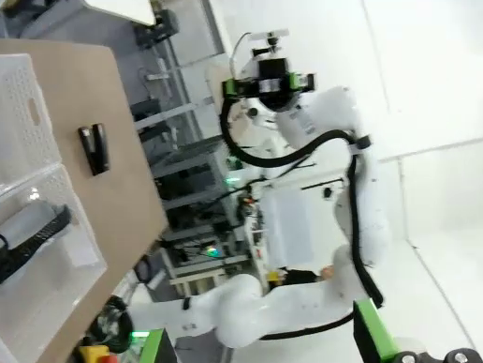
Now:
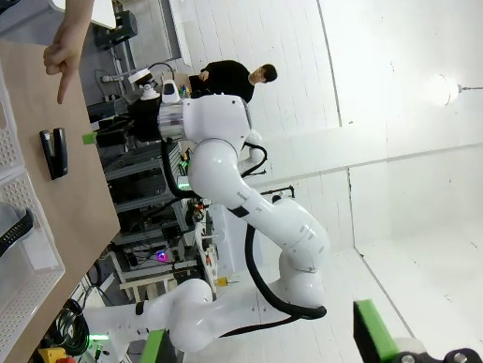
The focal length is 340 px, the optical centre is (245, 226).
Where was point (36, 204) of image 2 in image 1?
[75, 200]
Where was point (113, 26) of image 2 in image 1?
[152, 24]
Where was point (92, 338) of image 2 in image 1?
[135, 335]
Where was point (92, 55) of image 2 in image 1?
[134, 55]
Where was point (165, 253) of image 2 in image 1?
[215, 248]
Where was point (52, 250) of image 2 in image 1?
[93, 247]
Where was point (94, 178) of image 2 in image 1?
[138, 174]
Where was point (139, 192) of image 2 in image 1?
[189, 188]
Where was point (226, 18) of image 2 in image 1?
[267, 10]
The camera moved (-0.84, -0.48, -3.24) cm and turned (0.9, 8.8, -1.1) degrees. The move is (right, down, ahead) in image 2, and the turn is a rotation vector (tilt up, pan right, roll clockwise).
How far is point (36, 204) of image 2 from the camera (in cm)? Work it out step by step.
Same point in image 1: (75, 200)
Lens distortion: too large to triangulate
Depth: about 51.9 cm
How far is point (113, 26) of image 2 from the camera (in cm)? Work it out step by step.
Same point in image 1: (152, 24)
Lens distortion: too large to triangulate
Depth: about 109.1 cm
